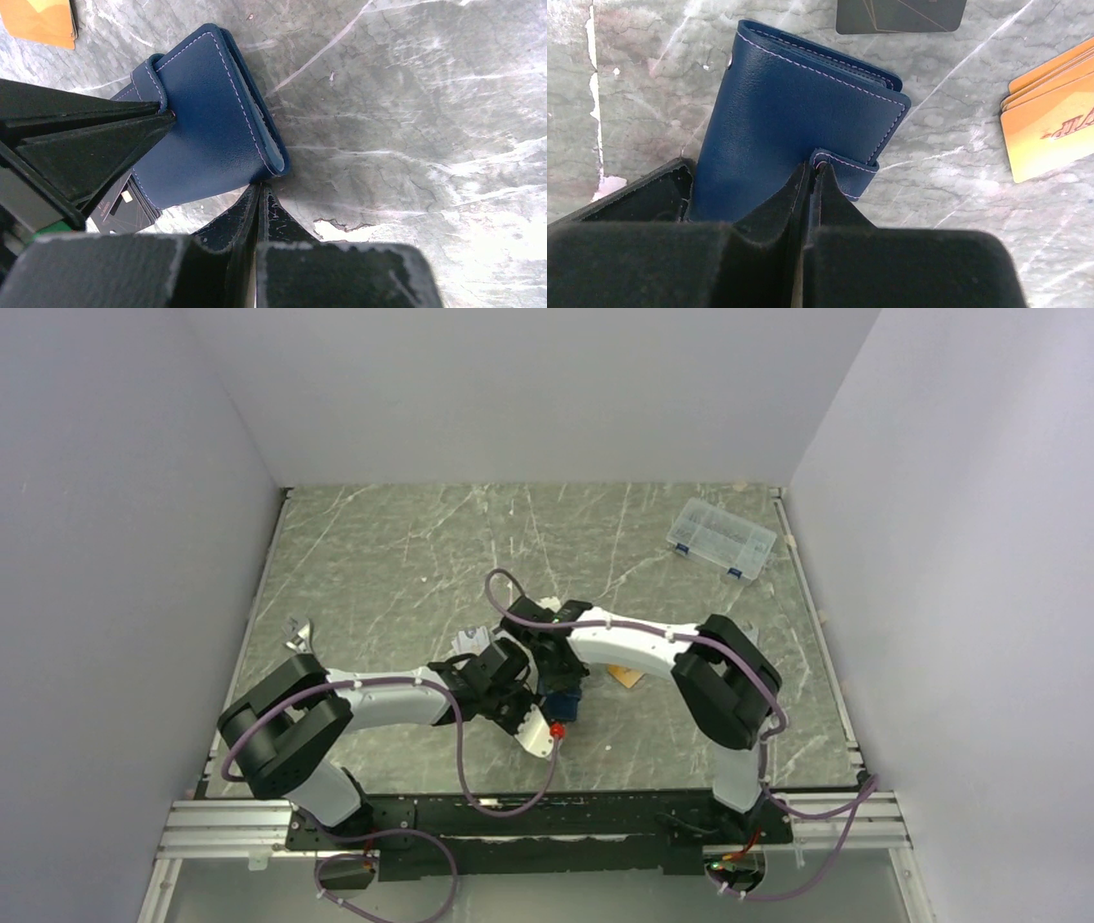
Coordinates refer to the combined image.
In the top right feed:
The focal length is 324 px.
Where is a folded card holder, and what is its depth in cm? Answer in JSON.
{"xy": [794, 114], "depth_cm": 13.3}
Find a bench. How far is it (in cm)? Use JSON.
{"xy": [615, 62], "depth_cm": 12.2}
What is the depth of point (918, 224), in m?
0.20
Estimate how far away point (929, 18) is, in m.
0.12
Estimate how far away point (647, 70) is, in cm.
12.5
